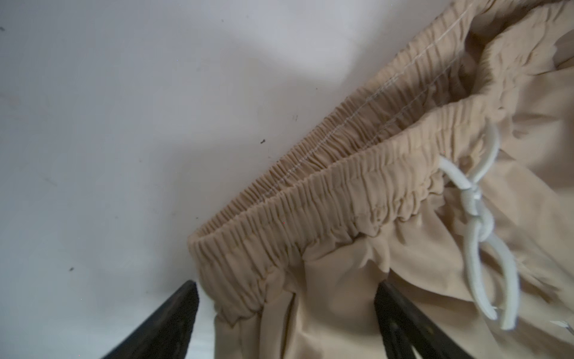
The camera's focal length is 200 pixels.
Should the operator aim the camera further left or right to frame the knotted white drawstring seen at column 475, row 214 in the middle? right
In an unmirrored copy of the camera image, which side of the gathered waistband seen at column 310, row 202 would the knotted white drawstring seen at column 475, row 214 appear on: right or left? right
